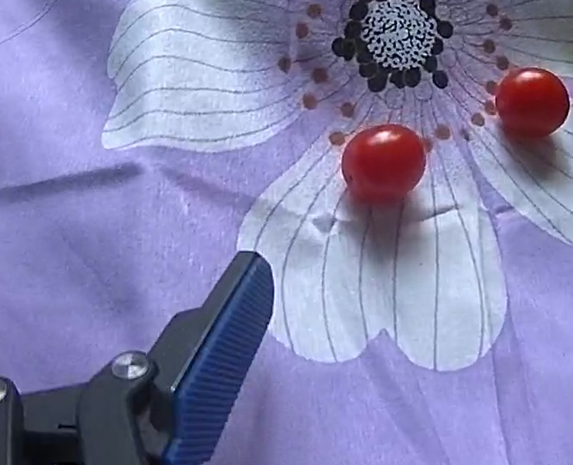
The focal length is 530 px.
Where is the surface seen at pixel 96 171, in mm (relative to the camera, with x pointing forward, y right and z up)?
(156, -60, 16)

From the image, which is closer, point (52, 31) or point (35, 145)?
point (35, 145)

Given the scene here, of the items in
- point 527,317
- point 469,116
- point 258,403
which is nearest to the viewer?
point 258,403

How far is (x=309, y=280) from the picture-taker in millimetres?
161

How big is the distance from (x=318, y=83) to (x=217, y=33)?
0.044 metres

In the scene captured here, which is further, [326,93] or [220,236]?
[326,93]

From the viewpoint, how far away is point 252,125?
180 millimetres

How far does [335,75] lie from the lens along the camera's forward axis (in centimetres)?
19.0

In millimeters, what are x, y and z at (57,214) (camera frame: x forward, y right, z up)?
(155, -73, 2)

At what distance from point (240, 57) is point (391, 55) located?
58 mm

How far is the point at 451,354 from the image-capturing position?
0.152 meters

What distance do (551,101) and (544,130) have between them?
1.2 centimetres

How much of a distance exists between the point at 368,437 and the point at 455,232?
0.077m

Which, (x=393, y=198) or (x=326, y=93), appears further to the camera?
(x=326, y=93)

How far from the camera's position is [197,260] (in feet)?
0.479

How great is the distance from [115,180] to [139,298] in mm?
37

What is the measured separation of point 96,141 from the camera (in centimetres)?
16.3

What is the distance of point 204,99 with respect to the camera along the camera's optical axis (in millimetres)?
172

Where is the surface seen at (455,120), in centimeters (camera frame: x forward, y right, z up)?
(18.7, 6.3, 4.2)

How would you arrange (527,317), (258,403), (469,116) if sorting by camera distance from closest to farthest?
(258,403) → (527,317) → (469,116)

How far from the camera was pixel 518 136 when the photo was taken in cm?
18.3

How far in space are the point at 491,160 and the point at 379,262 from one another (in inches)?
2.37

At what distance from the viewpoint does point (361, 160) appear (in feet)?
0.534
